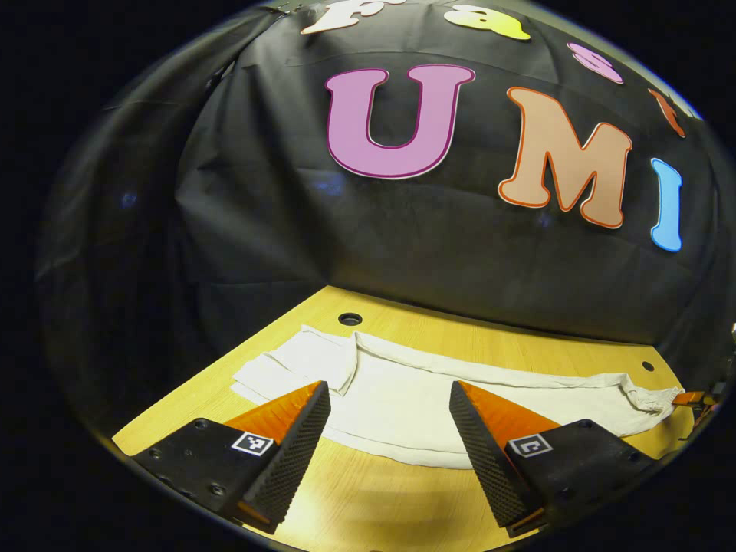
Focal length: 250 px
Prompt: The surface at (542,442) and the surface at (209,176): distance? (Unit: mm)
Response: 719 mm

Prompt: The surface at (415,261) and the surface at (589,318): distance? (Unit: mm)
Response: 477 mm

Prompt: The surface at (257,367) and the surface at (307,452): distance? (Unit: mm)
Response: 309 mm

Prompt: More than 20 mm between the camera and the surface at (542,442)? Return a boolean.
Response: true

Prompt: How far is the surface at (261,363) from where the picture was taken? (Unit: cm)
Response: 35.9 cm

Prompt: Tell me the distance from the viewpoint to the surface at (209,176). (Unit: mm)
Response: 473 mm

